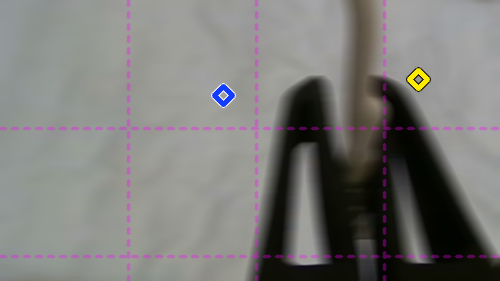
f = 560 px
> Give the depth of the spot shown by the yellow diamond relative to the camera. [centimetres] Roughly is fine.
~76 cm
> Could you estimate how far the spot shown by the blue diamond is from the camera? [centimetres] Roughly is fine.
~70 cm
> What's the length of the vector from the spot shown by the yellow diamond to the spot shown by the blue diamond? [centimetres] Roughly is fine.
~27 cm
